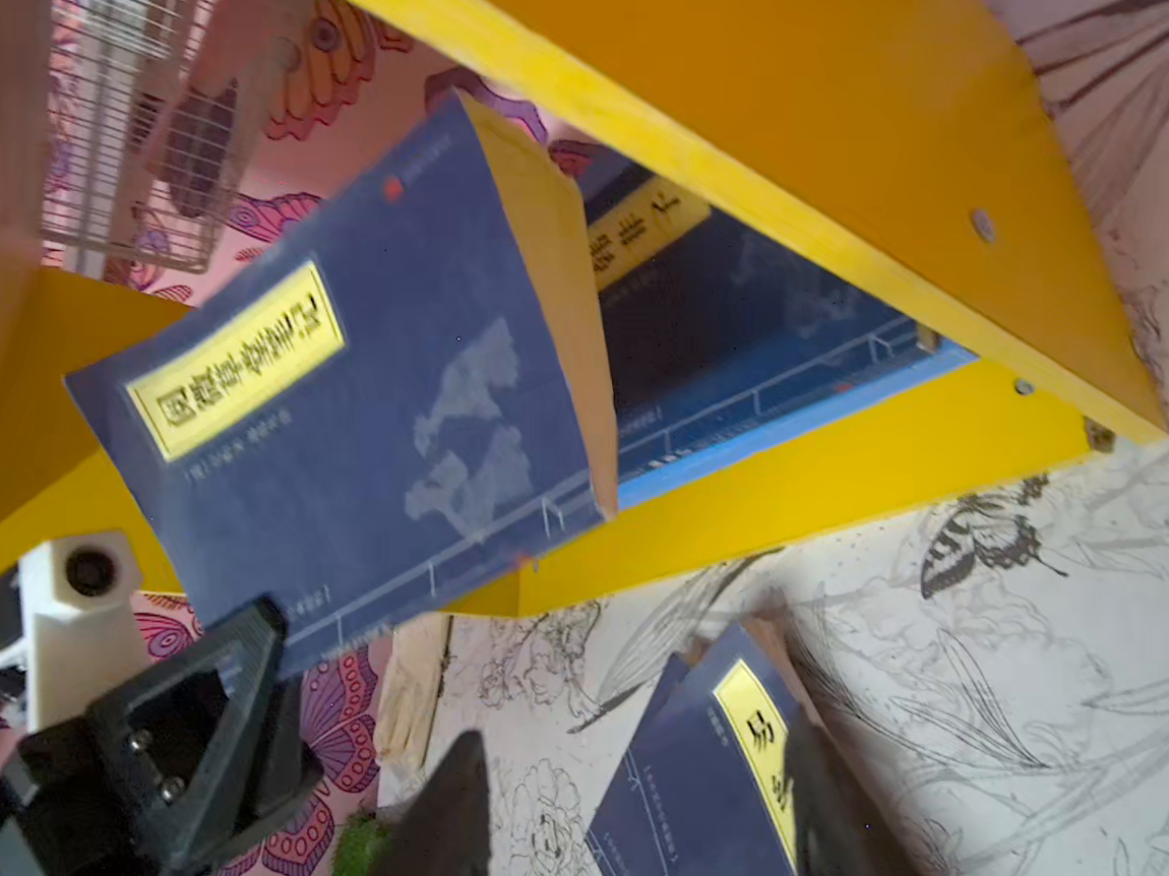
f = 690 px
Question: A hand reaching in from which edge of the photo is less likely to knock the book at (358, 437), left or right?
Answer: right

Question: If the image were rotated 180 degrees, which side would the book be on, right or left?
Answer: right

